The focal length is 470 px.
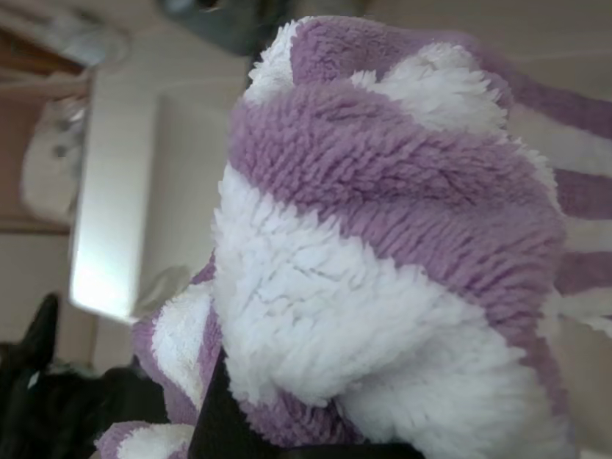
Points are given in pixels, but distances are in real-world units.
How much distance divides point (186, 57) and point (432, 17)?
1.141 ft

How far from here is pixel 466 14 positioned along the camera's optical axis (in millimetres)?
446

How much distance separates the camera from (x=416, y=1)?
0.473m

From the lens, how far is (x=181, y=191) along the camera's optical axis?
68.7cm

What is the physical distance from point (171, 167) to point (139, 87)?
21.3 cm

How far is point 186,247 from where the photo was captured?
2.305 feet

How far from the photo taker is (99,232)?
819 millimetres

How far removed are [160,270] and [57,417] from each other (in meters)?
0.270

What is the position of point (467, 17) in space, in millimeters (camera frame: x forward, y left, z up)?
(445, -150, 199)

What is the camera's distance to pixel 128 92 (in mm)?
803

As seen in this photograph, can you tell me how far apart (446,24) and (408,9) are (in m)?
0.046

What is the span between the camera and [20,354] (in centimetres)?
70.3

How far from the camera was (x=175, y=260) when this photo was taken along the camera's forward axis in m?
0.697

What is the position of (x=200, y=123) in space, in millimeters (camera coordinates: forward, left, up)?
(689, 156, 156)

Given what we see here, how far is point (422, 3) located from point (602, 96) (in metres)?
0.192

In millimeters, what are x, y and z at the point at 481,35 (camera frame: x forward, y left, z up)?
(438, -161, 178)

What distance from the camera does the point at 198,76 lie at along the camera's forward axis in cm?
63.7
